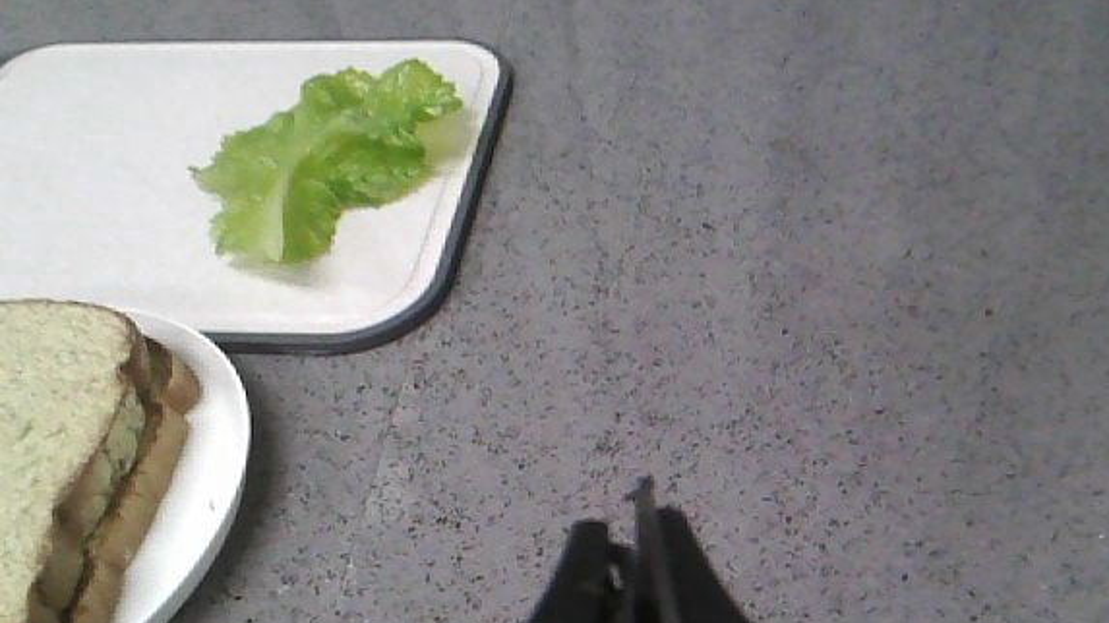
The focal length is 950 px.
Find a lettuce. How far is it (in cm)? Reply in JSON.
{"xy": [337, 153], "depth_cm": 46.3}
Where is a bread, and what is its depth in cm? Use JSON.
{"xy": [97, 399], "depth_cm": 33.6}
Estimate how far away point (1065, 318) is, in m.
0.388
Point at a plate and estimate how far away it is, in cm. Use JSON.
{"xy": [196, 515], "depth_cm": 34.4}
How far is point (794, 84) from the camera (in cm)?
52.1
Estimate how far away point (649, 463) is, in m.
0.351
